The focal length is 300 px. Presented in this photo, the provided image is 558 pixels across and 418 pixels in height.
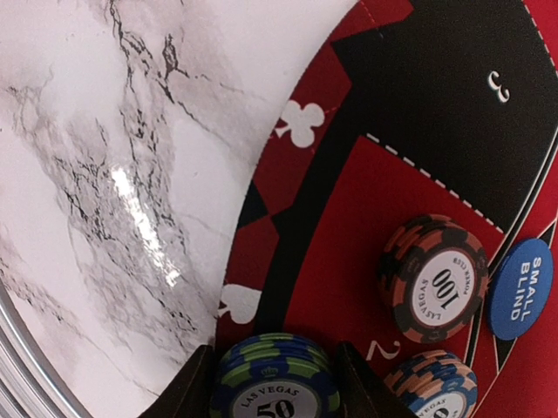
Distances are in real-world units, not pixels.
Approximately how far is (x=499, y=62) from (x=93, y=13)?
16.5cm

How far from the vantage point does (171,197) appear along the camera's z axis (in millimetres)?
90

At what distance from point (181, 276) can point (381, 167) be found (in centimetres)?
7.3

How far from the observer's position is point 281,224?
0.299 feet

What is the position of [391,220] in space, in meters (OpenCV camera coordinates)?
(0.040, 0.005, 0.094)

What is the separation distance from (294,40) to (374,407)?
0.354 ft

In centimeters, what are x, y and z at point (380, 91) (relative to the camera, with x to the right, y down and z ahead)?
(3.6, -3.8, 9.1)

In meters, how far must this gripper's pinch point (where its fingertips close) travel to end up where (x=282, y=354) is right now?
0.02

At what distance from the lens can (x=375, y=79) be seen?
9.0cm

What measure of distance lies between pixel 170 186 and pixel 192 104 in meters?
0.03

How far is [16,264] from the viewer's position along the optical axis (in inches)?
3.40

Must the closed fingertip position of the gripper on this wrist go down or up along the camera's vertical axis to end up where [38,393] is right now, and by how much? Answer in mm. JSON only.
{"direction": "down", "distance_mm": 35}

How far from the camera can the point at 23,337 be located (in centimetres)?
8.8

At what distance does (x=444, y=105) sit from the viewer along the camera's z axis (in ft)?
0.30

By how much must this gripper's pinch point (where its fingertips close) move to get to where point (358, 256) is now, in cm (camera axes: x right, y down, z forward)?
(2.7, -3.6, 0.0)

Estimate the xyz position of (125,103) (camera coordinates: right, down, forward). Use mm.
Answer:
(-47, -34, 86)

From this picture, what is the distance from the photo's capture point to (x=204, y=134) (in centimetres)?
8.9

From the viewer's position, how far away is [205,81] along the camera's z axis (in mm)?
88

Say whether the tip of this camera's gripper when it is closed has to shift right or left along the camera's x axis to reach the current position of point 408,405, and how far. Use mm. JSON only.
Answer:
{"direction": "right", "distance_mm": 45}

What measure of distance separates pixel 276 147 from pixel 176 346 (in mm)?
75

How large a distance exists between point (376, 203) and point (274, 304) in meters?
0.05

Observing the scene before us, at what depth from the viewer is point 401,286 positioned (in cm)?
8.2

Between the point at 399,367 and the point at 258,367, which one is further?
the point at 399,367
